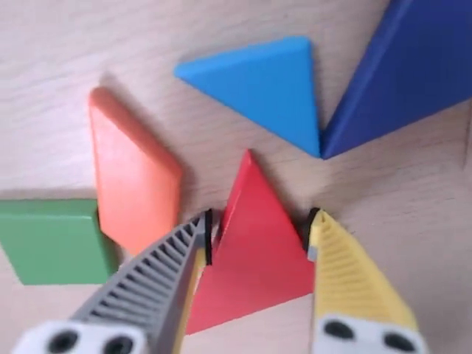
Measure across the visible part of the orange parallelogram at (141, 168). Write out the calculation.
Physical span ≈ 2.5 cm
Opposite edges: (94, 173), (181, 165)
Span in the image = √((181 - 94)² + (173 - 165)²) = 87 px
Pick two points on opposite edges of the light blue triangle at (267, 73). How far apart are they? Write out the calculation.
Physical span ≈ 2.2 cm
Opposite edges: (244, 116), (289, 37)
Span in the image = √((289 - 244)² + (116 - 37)²) = 91 px
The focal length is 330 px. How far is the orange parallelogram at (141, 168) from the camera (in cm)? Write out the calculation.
Depth = focal length × physical span / span in the image = 330 × 2.5 / 87 = 9.5 cm
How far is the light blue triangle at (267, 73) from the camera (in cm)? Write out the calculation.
Depth = focal length × physical span / span in the image = 330 × 2.2 / 91 = 8.0 cm
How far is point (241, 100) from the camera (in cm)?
8.6
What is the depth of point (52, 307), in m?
0.146
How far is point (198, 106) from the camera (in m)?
0.093
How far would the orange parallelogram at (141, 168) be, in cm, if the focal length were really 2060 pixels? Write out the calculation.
Depth = focal length × physical span / span in the image = 2060 × 2.5 / 87 = 59.2 cm
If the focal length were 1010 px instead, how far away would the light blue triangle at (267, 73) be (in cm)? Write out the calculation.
Depth = focal length × physical span / span in the image = 1010 × 2.2 / 91 = 24.4 cm
